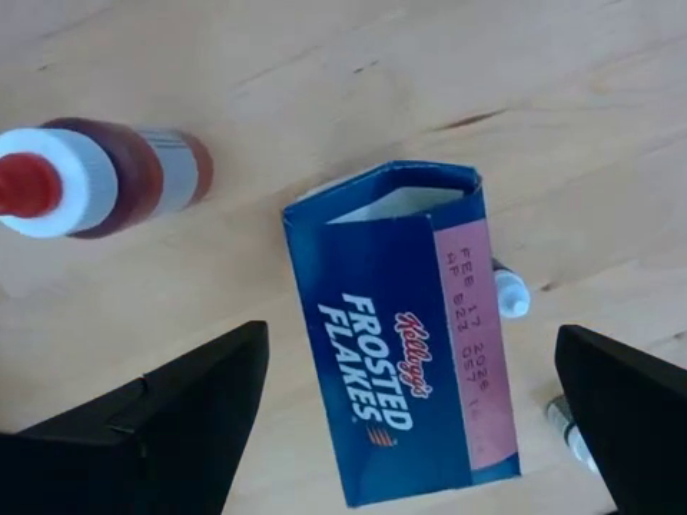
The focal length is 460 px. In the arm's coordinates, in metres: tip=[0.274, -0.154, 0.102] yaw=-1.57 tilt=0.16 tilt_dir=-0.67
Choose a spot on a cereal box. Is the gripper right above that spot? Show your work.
Cereal box: at (398, 368)
Where the gripper would land: (410, 342)
Offset right in the image: about -0.005 m
Offset up in the image: about 0.000 m
Image right, in the arm's axes = (cos(yaw), sin(yaw)) = (cos(-1.57), sin(-1.57)) = (0.001, -1.000)
Image up, in the arm's axes = (-sin(yaw), cos(yaw)) = (1.000, 0.001)
Move = offset right * image right + offset up * image up = -0.005 * (0.001, -1.000) + 0.000 * (1.000, 0.001) = (0.000, 0.005) m
New position = tip + move = (0.274, -0.154) + (0.000, 0.005) = (0.274, -0.149) m
Distance to move = sqrt(0.000^2 + 0.005^2) = 0.005 m
Lined up (within 0.02 m)? 0.005 < 0.02, so yes
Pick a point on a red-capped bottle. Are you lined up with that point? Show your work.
Red-capped bottle: at (69, 178)
Where the gripper would land: (410, 342)
Offset right in the image: about -0.082 m
Offset up in the image: about 0.038 m
Image right, in the arm's axes = (cos(yaw), sin(yaw)) = (cos(-1.57), sin(-1.57)) = (0.001, -1.000)
Image up, in the arm's axes = (-sin(yaw), cos(yaw)) = (1.000, 0.001)
Move = offset right * image right + offset up * image up = -0.082 * (0.001, -1.000) + 0.038 * (1.000, 0.001) = (0.038, 0.082) m
New position = tip + move = (0.274, -0.154) + (0.038, 0.082) = (0.312, -0.072) m
Distance to move = sqrt(0.038^2 + 0.082^2) = 0.090 m
Lined up (within 0.02 m)? 0.090 >= 0.02, so no
